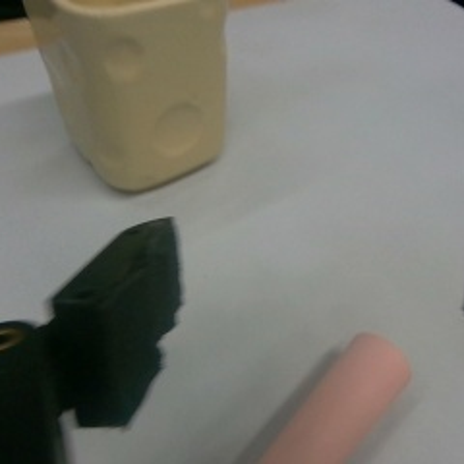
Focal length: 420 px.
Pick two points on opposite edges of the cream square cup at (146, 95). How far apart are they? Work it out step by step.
Actual span: about 9.4 cm
Edges: (55, 95), (225, 95)
Apparent span = 225 - 55 = 170 px
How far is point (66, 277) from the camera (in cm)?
21.4
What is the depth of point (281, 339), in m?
0.208
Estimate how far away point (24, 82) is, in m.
0.312
